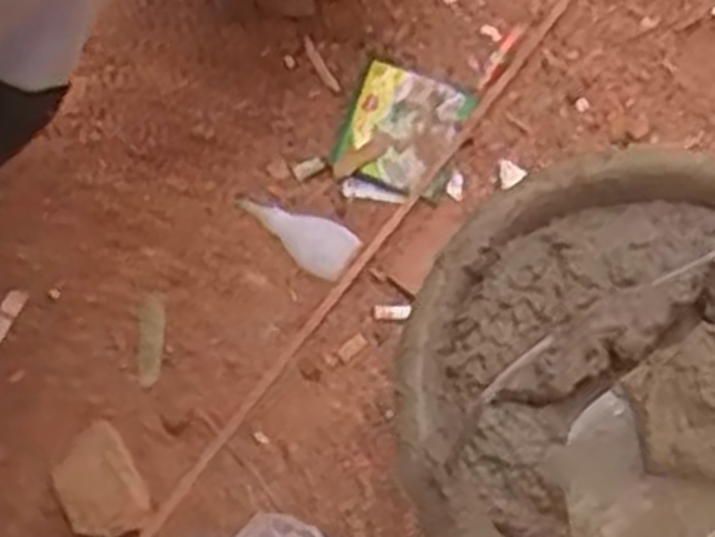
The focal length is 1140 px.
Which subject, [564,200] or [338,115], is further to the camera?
[338,115]

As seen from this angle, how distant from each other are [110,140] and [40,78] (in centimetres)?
31.8

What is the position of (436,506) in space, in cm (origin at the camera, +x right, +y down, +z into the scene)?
(3.7, 11.0, 52.5)

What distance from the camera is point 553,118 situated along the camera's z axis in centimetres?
76.3

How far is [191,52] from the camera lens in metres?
0.758

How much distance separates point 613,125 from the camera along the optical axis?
29.89 inches

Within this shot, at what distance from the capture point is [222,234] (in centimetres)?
74.1

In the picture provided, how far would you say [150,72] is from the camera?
2.466 feet

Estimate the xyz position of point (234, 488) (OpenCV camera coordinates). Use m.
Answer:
(-0.074, 0.132, 0.685)

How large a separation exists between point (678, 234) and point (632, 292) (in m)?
0.049

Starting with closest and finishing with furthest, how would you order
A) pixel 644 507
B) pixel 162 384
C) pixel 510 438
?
pixel 644 507, pixel 510 438, pixel 162 384

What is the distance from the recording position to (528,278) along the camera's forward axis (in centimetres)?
57.6

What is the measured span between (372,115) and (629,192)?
0.219 m

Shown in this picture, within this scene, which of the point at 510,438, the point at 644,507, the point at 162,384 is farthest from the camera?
the point at 162,384

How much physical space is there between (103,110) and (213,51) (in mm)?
82

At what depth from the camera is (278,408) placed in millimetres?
703

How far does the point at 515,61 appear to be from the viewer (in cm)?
77.4

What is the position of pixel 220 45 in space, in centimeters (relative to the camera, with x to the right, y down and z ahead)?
(-9.0, -14.7, 76.1)

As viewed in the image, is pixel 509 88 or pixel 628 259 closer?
pixel 628 259

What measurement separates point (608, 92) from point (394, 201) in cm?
16.7

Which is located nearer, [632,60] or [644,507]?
[644,507]

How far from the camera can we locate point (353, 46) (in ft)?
2.558

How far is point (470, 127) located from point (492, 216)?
191 millimetres
